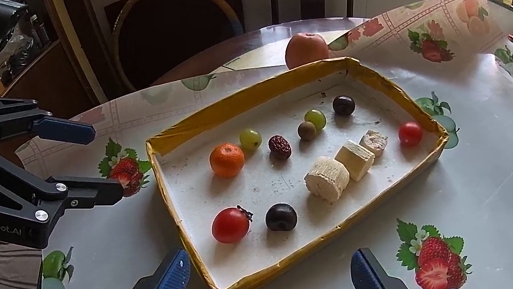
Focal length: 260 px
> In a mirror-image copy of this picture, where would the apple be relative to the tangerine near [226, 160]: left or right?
Left.
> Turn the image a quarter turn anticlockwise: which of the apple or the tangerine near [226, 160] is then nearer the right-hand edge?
The tangerine.
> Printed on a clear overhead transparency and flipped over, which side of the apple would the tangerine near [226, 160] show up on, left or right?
Right.
